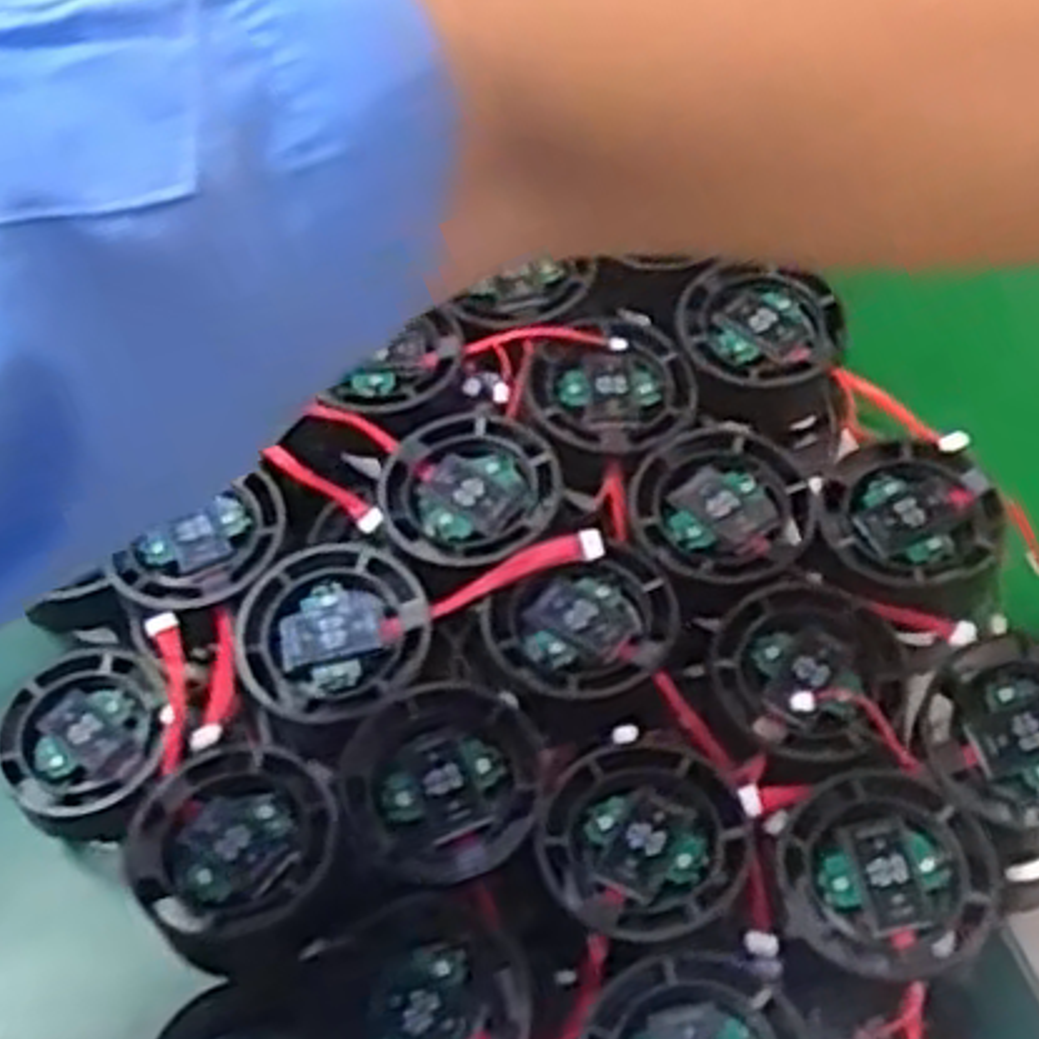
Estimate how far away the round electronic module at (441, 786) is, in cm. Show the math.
Edge pixels: (443, 684), (443, 888)
Actual span ≈ 5.3 cm
Apparent span = 888 - 684 = 204 px
Focal length ≈ 1440 px
Depth = focal length × actual span / apparent span = 1440 × 5.3 / 204 = 37.4 cm
